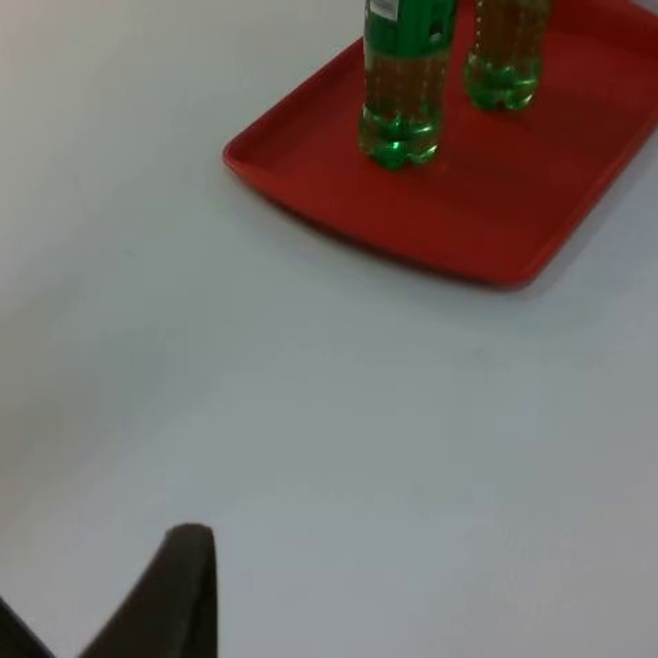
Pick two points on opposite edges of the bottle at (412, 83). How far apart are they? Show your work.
Physical size: about 5.3 cm
Opposite edges: (367, 81), (443, 85)
Size in pixels = sqrt((443 - 367)^2 + (85 - 81)^2) = 76 px
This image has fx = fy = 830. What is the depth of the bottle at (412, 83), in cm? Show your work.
Distance = focal length * physical size / size in pixels = 830 * 5.3 / 76 = 57.9 cm
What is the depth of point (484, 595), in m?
0.408
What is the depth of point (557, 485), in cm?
44.5
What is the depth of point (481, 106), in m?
0.673
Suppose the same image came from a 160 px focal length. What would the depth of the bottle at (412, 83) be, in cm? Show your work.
Distance = focal length * physical size / size in pixels = 160 * 5.3 / 76 = 11.2 cm
